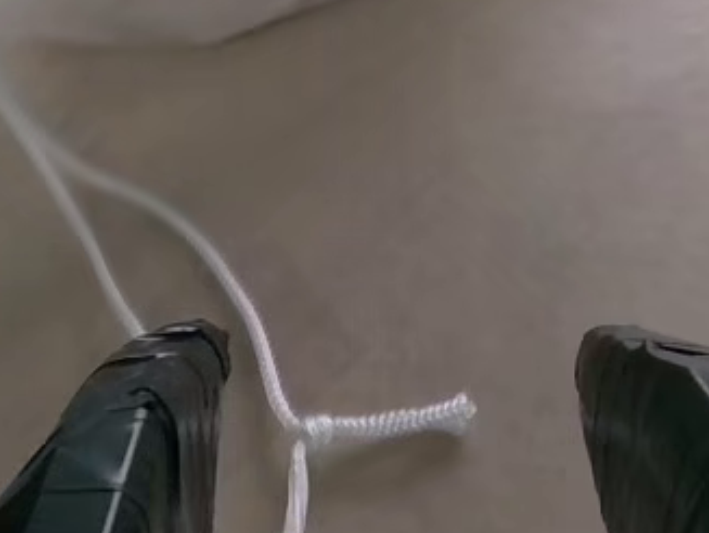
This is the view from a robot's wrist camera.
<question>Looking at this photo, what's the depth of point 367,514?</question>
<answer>Approximately 0.135 m.</answer>
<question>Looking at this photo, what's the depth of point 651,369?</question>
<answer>Approximately 0.083 m.</answer>
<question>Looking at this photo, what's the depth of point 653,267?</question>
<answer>Approximately 0.148 m.</answer>
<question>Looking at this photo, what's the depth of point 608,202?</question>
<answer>Approximately 0.158 m.</answer>
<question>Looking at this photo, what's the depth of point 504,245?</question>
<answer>Approximately 0.159 m.</answer>
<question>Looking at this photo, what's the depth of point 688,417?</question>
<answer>Approximately 0.075 m.</answer>
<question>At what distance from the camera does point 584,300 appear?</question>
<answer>Roughly 0.149 m.</answer>
